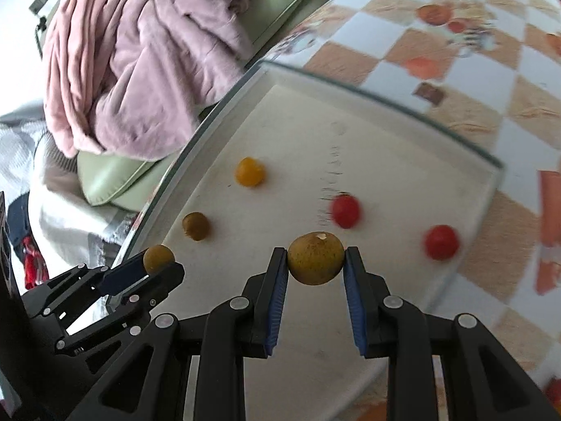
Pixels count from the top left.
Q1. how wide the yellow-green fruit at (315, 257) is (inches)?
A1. The yellow-green fruit at (315, 257): about 1.0in.

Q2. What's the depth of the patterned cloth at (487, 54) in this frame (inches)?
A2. Roughly 7.1in from the viewpoint.

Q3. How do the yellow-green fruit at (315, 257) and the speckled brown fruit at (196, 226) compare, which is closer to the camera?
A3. That's the yellow-green fruit.

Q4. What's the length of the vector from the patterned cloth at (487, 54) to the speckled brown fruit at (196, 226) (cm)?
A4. I get 31.4cm.

